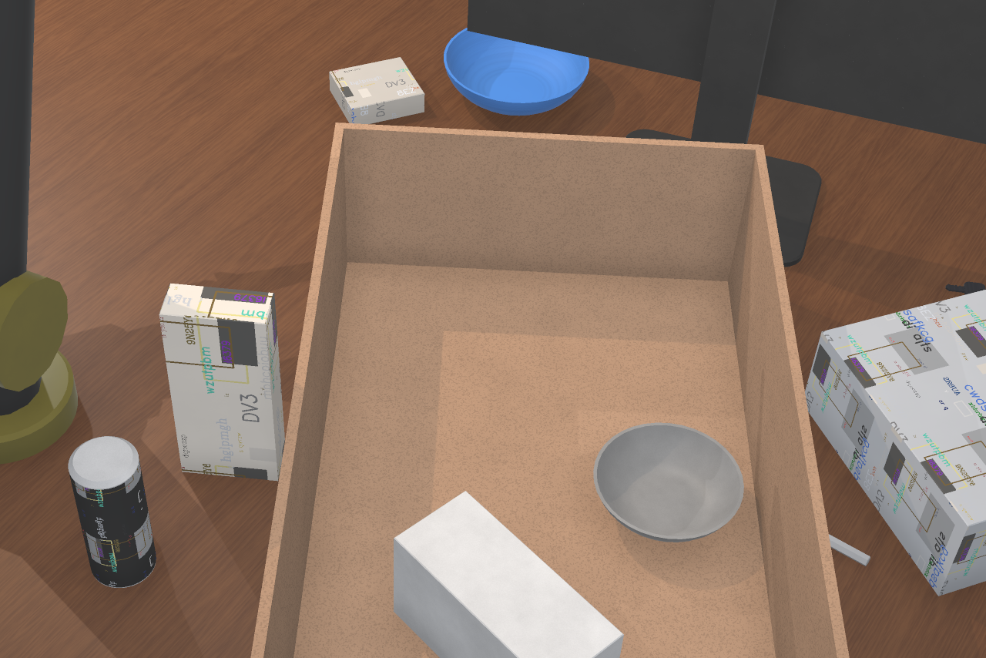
**Of the bowl at (668, 481) and the key at (966, 287), is the latter farther from the camera?
[A] No
[B] Yes**
B

**Need depth of the spot at pixel (140, 66) from the camera.
[A] 176 cm
[B] 493 cm
[C] 295 cm
[D] 825 cm**
A

**Which of these is closer to the viewer: the spot at pixel (646, 305) or the can at (112, 511)?
[A] the spot at pixel (646, 305)
[B] the can at (112, 511)**
B

**Does the spot at pixel (823, 374) lie beyond 89 cm of the camera?
[A] No
[B] Yes**
B

**Work out how much farther the spot at pixel (830, 387) lies from the camera than the spot at pixel (828, 572) does.
[A] 29 cm
[B] 51 cm**
A

**From where this photo was taken, how far away is the spot at pixel (765, 504)?
[A] 264 cm
[B] 130 cm**
B

**Let me know the depth of the spot at pixel (974, 364).
[A] 802 cm
[B] 135 cm
[C] 442 cm
[D] 244 cm**
B

